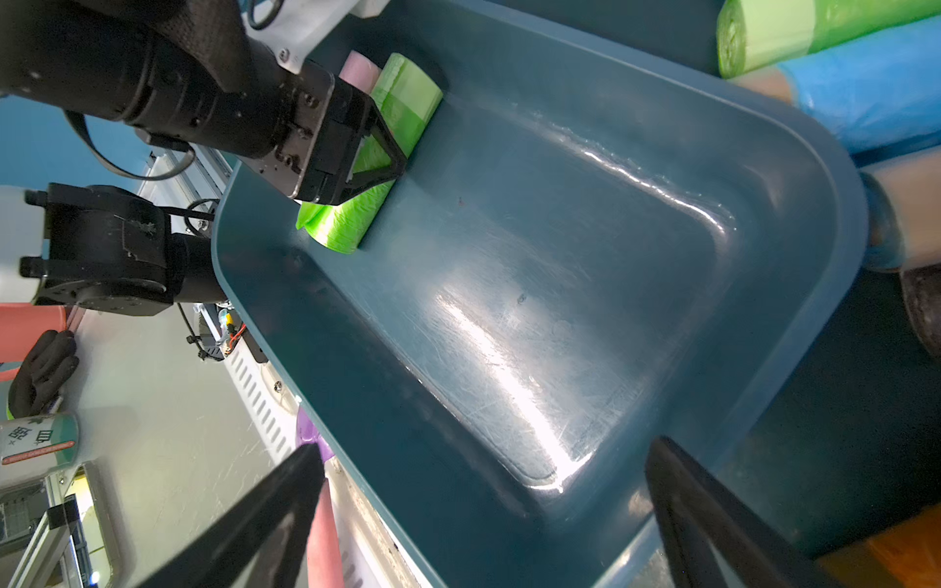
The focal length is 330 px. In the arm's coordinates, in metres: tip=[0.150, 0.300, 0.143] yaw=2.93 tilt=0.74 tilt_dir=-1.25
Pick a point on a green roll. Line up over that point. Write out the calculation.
Green roll: at (407, 94)
Where the gripper would land: (564, 397)
Error right in the image ≈ -0.099 m
Error up in the image ≈ 0.202 m
Image right, in the arm's axes = (cos(yaw), sin(yaw)) = (cos(2.93), sin(2.93)) = (-0.978, 0.210)
Image up, in the arm's axes = (-sin(yaw), cos(yaw)) = (-0.210, -0.978)
Move = error right * image right + error up * image up = -0.099 * (-0.978, 0.210) + 0.202 * (-0.210, -0.978) = (0.054, -0.218) m
Target = tip + move = (0.150, 0.300) + (0.054, -0.218) = (0.204, 0.082) m
Length of the move = sqrt(0.054^2 + (-0.218)^2) = 0.225 m
Lined up before moving (within 0.02 m)? 0.225 >= 0.02, so no
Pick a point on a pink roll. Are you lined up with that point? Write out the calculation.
Pink roll: at (360, 72)
Where the gripper would land: (564, 397)
Error right in the image ≈ -0.144 m
Error up in the image ≈ 0.232 m
Image right, in the arm's axes = (cos(yaw), sin(yaw)) = (cos(2.93), sin(2.93)) = (-0.978, 0.210)
Image up, in the arm's axes = (-sin(yaw), cos(yaw)) = (-0.210, -0.978)
Move = error right * image right + error up * image up = -0.144 * (-0.978, 0.210) + 0.232 * (-0.210, -0.978) = (0.092, -0.257) m
Target = tip + move = (0.150, 0.300) + (0.092, -0.257) = (0.242, 0.043) m
Length of the move = sqrt(0.092^2 + (-0.257)^2) = 0.273 m
Lined up (within 0.02 m)? 0.273 >= 0.02, so no
